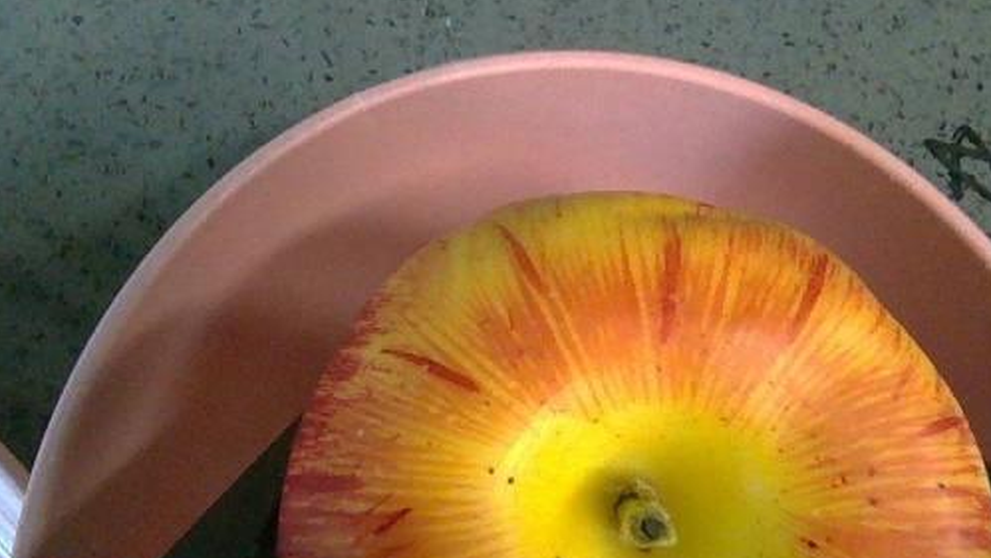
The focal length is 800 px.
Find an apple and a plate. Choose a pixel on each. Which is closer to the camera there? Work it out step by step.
Apple: pixel (628, 457), depth ~ 6.8 cm
Plate: pixel (203, 358), depth ~ 10.9 cm
Comparison: 6.8 < 10.9
Answer: apple
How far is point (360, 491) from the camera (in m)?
0.065
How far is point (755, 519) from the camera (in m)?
0.066
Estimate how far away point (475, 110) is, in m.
0.117
